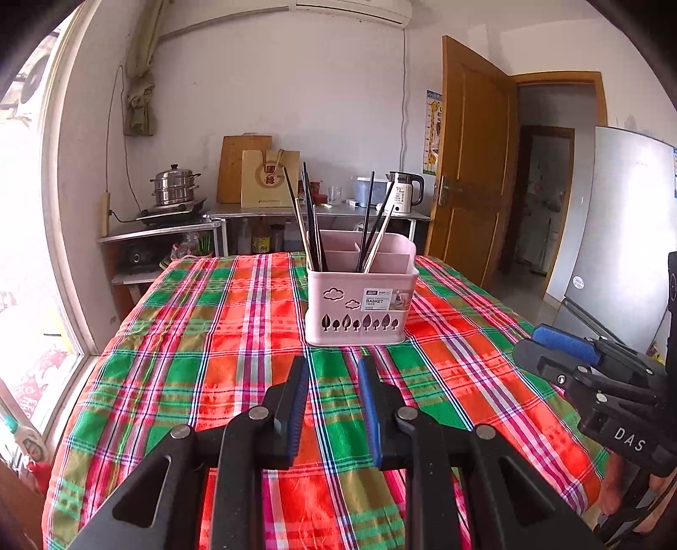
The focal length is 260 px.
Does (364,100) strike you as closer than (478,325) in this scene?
No

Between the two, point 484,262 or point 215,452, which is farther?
point 484,262

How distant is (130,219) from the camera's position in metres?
1.18

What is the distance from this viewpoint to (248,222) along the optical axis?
4.702ft

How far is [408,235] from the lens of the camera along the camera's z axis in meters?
1.44

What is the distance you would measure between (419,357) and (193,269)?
525 mm

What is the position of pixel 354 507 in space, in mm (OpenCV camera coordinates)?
(16, 174, 161)

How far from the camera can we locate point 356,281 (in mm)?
320

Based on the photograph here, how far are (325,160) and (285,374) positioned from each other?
1.54 meters

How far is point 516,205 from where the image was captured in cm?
254.5

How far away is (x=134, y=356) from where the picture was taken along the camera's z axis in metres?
0.28

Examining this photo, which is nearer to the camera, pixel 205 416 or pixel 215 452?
pixel 215 452

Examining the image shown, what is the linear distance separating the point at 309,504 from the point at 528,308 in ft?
8.88

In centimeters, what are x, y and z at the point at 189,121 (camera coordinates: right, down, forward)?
(-91.3, -109.5, 116.5)

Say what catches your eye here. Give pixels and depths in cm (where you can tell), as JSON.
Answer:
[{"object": "plaid-covered table", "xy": [203, 338], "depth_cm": 33.4}, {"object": "paper bag", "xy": [269, 180], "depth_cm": 125.0}, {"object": "fridge", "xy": [626, 220]}, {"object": "pink plastic utensil basket", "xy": [360, 305], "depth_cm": 33.9}, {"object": "steamer pot", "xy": [174, 186], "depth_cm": 108.4}]

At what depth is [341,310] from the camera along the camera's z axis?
0.34 meters

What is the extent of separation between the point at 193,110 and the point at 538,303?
3.48 meters

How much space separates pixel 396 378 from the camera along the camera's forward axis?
30.6 centimetres
